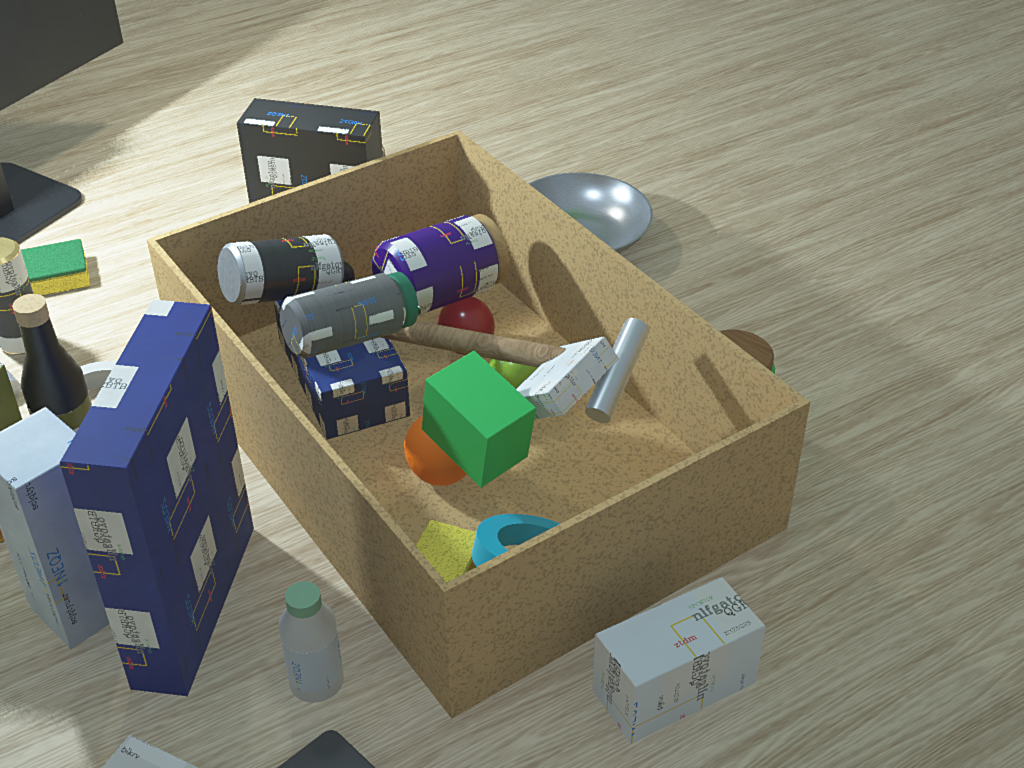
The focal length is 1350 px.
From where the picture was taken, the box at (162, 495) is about 1.1 meters away.
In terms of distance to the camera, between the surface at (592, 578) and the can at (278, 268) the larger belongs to the can at (278, 268).
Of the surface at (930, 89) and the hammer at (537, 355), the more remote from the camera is the surface at (930, 89).
